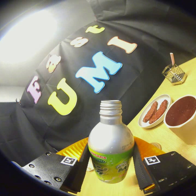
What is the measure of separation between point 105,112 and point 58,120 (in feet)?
2.609

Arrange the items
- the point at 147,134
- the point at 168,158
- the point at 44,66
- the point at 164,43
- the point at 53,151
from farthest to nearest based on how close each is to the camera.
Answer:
the point at 44,66, the point at 53,151, the point at 164,43, the point at 147,134, the point at 168,158

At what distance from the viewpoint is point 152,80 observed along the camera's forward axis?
22.50 inches

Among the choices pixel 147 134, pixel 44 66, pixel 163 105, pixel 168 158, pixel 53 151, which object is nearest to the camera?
pixel 168 158

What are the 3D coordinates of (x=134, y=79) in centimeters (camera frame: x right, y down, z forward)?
(26.8, -16.4, 60.8)

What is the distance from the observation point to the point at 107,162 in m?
0.084

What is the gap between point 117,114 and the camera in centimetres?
10.1

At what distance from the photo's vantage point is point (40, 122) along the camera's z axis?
32.57 inches

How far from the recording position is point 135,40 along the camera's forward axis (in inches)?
24.18

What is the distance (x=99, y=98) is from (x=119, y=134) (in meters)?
0.577

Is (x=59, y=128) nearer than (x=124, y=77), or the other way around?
(x=124, y=77)

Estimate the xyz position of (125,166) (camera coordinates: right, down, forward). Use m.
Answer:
(0.035, 0.116, 0.089)

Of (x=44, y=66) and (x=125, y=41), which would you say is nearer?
(x=125, y=41)

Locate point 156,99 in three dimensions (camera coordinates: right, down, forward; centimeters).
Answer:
(30.1, 0.5, 39.3)

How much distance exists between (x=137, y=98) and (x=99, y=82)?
314 millimetres

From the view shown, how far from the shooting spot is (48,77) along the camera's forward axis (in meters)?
0.818

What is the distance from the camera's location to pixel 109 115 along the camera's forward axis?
0.328 feet

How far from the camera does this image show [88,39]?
2.412ft

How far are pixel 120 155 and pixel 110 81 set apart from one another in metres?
0.615

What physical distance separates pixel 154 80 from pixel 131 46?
0.400m

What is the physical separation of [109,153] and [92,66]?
28.32 inches

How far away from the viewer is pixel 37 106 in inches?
33.21

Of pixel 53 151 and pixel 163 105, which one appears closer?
pixel 163 105
